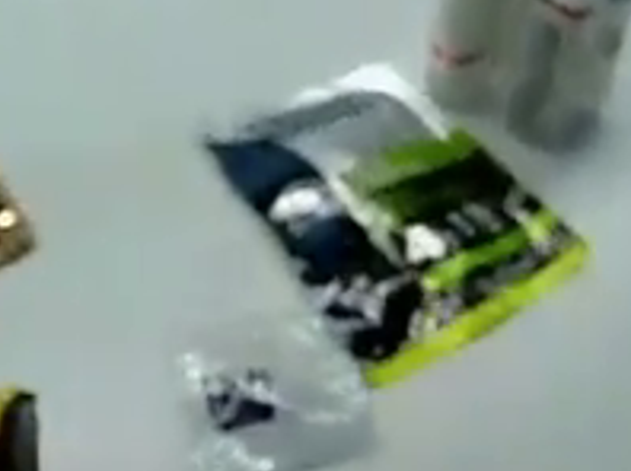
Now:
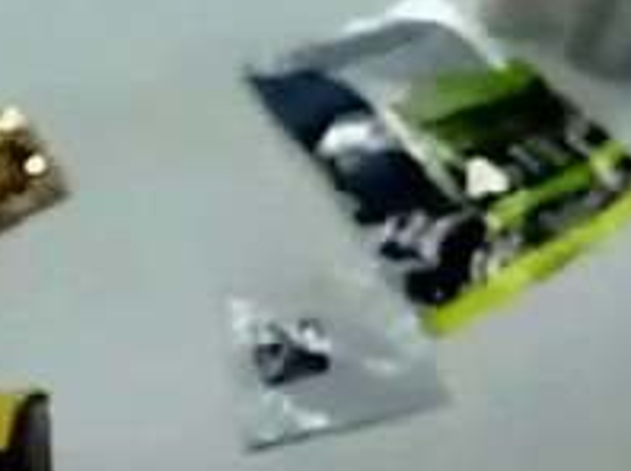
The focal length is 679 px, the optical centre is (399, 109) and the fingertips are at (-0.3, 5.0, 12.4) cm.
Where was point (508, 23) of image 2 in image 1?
[453, 95]
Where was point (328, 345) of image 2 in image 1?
[274, 396]
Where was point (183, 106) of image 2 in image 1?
[145, 167]
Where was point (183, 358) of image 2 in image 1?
[142, 402]
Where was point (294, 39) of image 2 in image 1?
[250, 109]
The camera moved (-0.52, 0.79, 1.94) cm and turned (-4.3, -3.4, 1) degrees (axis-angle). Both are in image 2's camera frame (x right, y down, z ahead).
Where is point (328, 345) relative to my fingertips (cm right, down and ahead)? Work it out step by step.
In image 1: (274, 396)
Lens distortion: too large to triangulate
Estimated depth ≈ 21.1 cm
Right of the camera ≈ -2.3 cm
Down from the camera ≈ 7.7 cm
Offset = (right, down, depth) - fingertips = (-2.3, 7.7, 21.1) - (-0.3, 5.0, 12.4) = (-2.0, 2.7, 8.7) cm
Between the fingers? no
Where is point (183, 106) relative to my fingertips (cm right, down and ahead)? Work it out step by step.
In image 1: (145, 167)
Lens distortion: too large to triangulate
Estimated depth ≈ 28.6 cm
Right of the camera ≈ -9.4 cm
Down from the camera ≈ -0.1 cm
Offset = (right, down, depth) - fingertips = (-9.4, -0.1, 28.6) - (-0.3, 5.0, 12.4) = (-9.1, -5.1, 16.2) cm
Between the fingers? no
